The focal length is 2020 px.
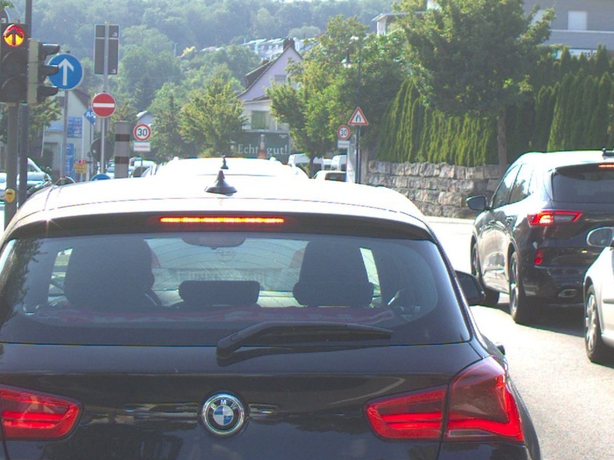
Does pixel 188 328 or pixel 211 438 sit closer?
pixel 211 438

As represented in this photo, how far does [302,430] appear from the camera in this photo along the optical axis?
487 centimetres

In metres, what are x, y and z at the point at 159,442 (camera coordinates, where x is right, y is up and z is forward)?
(-0.34, -0.49, 4.67)

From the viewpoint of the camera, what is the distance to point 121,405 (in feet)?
16.0

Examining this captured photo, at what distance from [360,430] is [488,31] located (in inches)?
2259

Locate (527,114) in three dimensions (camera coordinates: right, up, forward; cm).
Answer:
(710, 371, 6543)

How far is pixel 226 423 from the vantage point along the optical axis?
15.9ft

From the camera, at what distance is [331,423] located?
16.1 ft

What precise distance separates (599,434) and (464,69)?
50678 mm

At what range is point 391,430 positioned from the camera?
194 inches

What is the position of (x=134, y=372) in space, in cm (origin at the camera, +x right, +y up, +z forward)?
(-42, -35, 493)

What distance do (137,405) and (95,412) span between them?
0.37ft

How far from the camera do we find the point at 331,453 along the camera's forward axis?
4.91 m

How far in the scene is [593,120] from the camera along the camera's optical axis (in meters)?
58.9

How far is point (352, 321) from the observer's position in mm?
5348

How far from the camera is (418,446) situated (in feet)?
16.4

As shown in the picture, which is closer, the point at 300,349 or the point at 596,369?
the point at 300,349

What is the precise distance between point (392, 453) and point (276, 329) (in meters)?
0.63

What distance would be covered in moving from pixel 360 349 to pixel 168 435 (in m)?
0.52

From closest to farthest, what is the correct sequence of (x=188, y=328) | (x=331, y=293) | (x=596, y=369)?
(x=188, y=328) → (x=331, y=293) → (x=596, y=369)

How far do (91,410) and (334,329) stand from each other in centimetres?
88

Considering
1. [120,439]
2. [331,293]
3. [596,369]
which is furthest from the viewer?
[596,369]

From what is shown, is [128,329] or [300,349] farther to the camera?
[128,329]
